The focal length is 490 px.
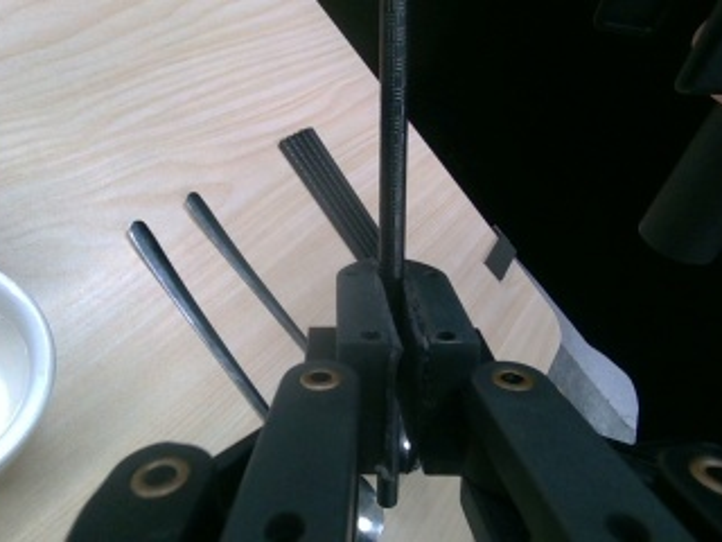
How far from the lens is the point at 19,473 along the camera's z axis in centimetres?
16.7

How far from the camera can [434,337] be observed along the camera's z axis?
0.080 meters

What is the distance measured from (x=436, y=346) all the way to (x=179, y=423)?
0.166 metres

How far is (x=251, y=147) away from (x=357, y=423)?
25.7cm

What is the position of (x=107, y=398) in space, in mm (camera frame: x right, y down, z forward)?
(-103, 52, 193)

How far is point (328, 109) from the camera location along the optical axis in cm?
35.2

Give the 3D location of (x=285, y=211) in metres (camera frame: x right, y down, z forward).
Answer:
(-0.045, -0.036, 0.290)

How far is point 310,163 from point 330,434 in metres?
0.271

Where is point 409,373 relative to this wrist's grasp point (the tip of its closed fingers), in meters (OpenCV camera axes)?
(0.004, 0.011, -0.027)

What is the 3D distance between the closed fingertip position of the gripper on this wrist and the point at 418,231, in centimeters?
25.0

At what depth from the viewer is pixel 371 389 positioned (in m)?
0.081

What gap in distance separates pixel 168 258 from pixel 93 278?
0.116 feet

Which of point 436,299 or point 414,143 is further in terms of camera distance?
point 414,143

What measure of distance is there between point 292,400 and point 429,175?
348mm

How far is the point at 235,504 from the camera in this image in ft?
0.164

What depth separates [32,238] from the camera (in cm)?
20.0

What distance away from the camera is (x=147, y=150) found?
0.820 ft

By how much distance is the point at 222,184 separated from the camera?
0.270 m

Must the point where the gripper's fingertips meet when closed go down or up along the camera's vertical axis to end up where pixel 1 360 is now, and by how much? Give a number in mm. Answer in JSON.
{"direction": "down", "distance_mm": 22}

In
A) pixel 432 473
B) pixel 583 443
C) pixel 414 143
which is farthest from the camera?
pixel 414 143

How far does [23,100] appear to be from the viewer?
22.1cm

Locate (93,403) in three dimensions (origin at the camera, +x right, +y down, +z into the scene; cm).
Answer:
(-10.6, 5.3, 19.0)

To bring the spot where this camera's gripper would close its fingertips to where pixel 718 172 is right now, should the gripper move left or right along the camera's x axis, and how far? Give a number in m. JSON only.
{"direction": "right", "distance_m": 0.135}

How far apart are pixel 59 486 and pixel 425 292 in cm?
16.3

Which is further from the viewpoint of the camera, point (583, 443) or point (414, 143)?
point (414, 143)

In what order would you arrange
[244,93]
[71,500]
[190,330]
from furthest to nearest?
1. [244,93]
2. [190,330]
3. [71,500]
